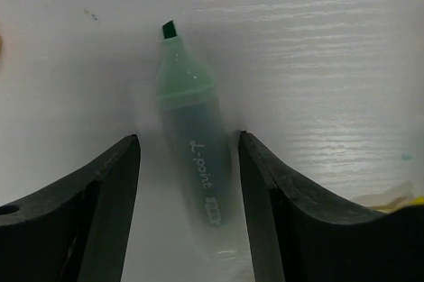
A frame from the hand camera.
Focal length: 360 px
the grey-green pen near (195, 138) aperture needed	0.9 inches
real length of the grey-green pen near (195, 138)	3.6 inches
